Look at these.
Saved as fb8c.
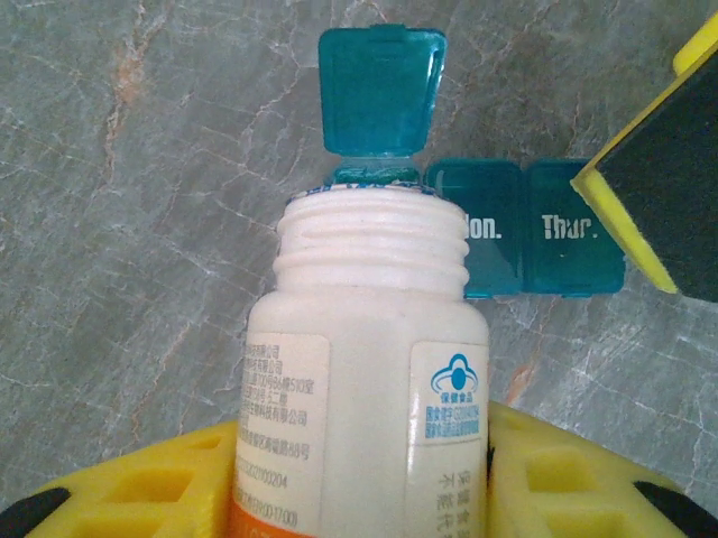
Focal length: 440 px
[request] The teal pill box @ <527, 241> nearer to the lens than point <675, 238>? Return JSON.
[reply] {"estimate": false}
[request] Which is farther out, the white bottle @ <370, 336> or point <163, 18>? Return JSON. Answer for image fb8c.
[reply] {"estimate": "point <163, 18>"}
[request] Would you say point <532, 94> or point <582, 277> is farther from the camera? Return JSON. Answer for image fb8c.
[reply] {"estimate": "point <532, 94>"}
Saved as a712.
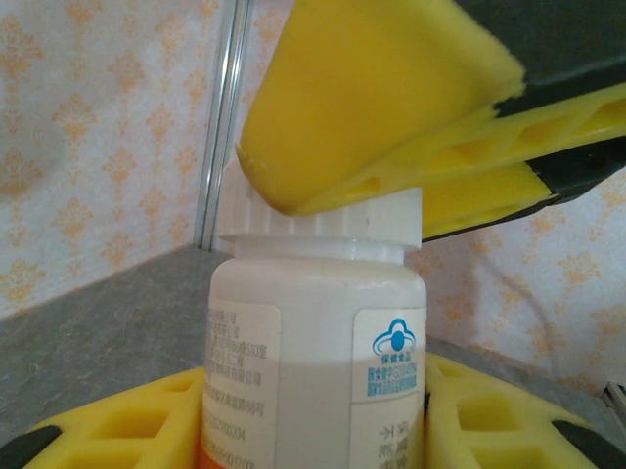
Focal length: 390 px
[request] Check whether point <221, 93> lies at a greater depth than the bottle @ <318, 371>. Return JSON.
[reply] {"estimate": true}
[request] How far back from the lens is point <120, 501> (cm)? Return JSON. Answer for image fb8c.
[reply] {"estimate_cm": 6.3}
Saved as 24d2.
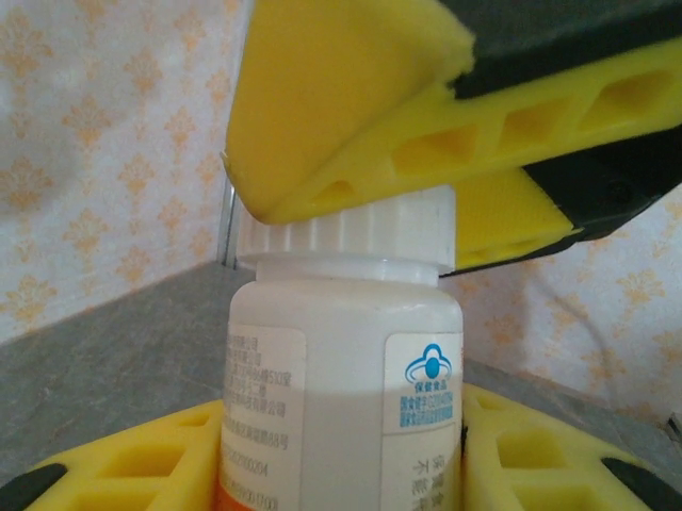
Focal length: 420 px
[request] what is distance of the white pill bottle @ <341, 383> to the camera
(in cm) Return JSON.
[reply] {"estimate_cm": 6.0}
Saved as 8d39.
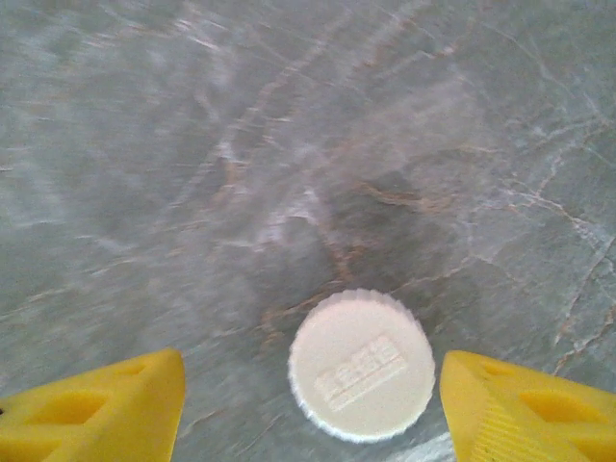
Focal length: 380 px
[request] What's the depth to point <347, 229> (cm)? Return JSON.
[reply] {"estimate_cm": 11.9}
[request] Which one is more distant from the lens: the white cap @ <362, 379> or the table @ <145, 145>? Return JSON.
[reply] {"estimate": "table"}
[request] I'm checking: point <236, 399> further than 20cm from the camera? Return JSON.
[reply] {"estimate": false}
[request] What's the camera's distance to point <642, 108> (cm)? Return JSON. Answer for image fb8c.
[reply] {"estimate_cm": 15.2}
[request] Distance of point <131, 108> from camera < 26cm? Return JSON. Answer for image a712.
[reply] {"estimate": false}
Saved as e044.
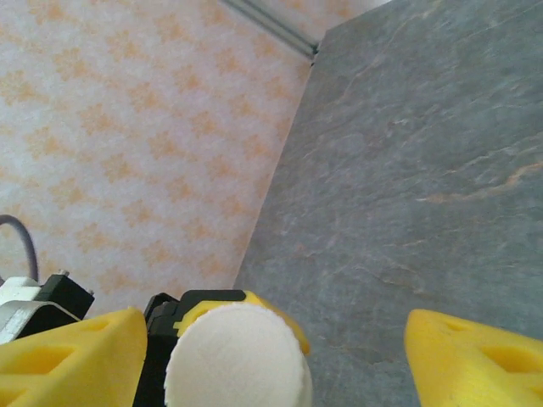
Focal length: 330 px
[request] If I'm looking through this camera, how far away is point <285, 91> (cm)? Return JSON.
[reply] {"estimate_cm": 76.3}
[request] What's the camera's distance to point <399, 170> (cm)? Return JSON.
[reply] {"estimate_cm": 41.8}
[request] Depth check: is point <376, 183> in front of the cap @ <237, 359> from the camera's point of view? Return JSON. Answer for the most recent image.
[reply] {"estimate": false}
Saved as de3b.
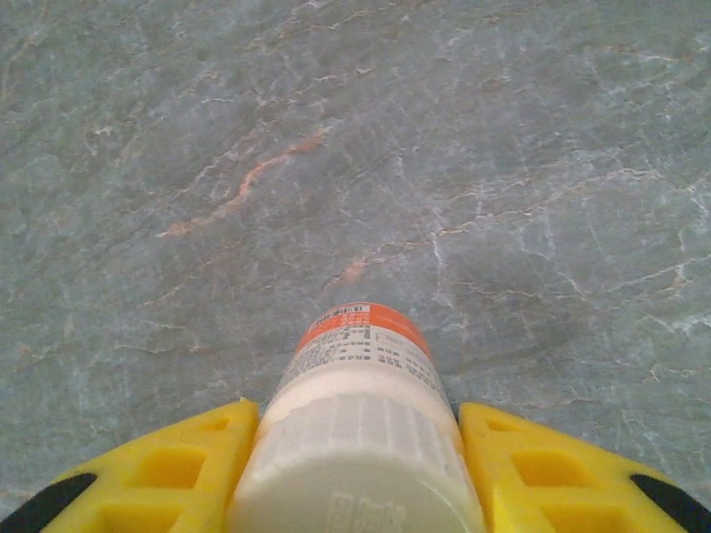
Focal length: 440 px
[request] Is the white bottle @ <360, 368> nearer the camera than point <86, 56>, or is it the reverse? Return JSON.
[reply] {"estimate": "white bottle @ <360, 368>"}
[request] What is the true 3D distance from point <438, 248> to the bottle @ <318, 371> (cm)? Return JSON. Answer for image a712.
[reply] {"estimate_cm": 60.8}
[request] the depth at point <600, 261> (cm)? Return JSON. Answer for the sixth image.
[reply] {"estimate_cm": 25.4}
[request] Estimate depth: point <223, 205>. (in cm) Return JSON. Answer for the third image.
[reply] {"estimate_cm": 72.6}
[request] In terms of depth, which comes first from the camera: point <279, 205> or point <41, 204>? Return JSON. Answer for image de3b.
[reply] {"estimate": "point <279, 205>"}
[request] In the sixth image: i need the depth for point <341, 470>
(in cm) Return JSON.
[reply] {"estimate_cm": 6.4}
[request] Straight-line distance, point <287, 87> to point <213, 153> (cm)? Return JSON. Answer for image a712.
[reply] {"estimate_cm": 67.1}
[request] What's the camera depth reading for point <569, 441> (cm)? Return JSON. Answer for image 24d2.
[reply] {"estimate_cm": 6.5}
